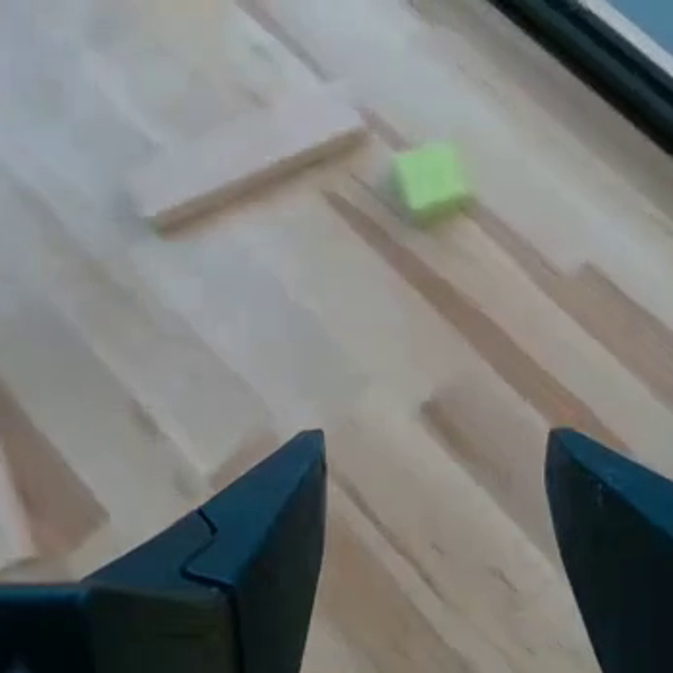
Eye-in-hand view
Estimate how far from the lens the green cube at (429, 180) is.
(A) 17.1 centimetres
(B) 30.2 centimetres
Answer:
(B) 30.2 centimetres
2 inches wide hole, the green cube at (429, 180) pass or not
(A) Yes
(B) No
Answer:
(A) Yes
